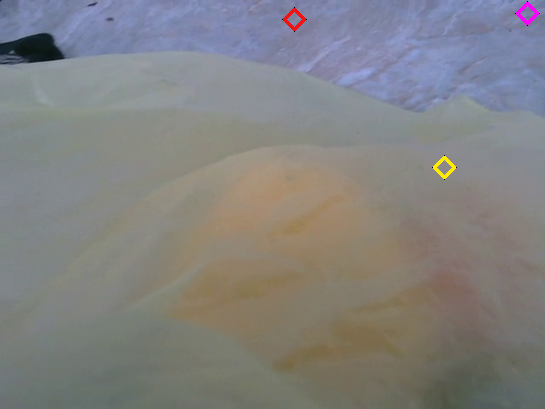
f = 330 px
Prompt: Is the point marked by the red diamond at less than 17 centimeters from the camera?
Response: no

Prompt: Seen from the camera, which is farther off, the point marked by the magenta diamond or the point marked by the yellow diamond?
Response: the point marked by the magenta diamond

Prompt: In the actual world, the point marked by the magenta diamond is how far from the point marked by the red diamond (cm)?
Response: 20.7 centimeters

